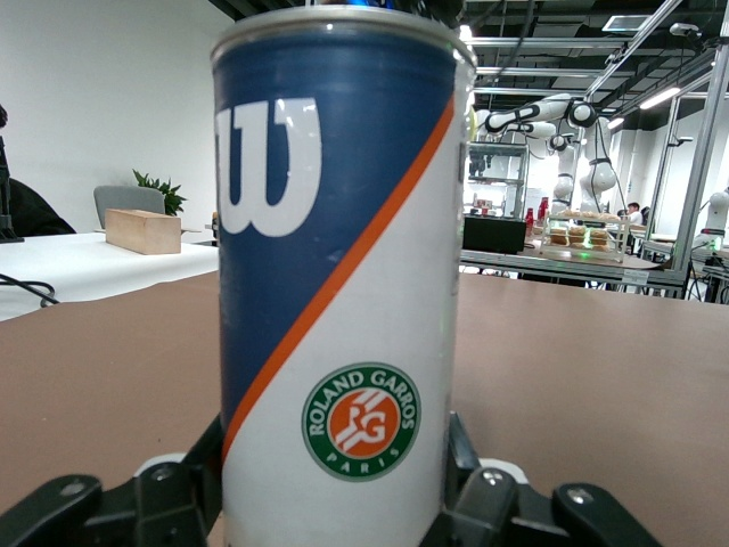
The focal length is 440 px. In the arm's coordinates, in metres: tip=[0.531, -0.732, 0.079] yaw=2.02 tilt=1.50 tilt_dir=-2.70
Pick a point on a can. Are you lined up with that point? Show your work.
Can: at (340, 99)
Going straight down, the gripper lands: below the picture
Error right in the picture ≈ -0.004 m
Error up in the picture ≈ -0.057 m, after correcting for the viewing angle (in raw pixels, the point is above the landing spot)
Picture right, in the arm's axes = (cos(yaw), sin(yaw)) = (cos(2.02), sin(2.02)) = (-0.434, 0.901)
Picture up, in the arm's axes = (-sin(yaw), cos(yaw)) = (-0.901, -0.434)
Move = error right × picture right + error up × picture up = -0.004 × (-0.434, 0.901) + (-0.057) × (-0.901, -0.434) = (0.053, 0.021) m
Goal = tip + move = (0.531, -0.732) + (0.053, 0.021) = (0.584, -0.711) m
Length of the move = √(0.053² + 0.021²) = 0.057 m
Lined up (within 0.02 m)? 0.057 ≥ 0.02, so no
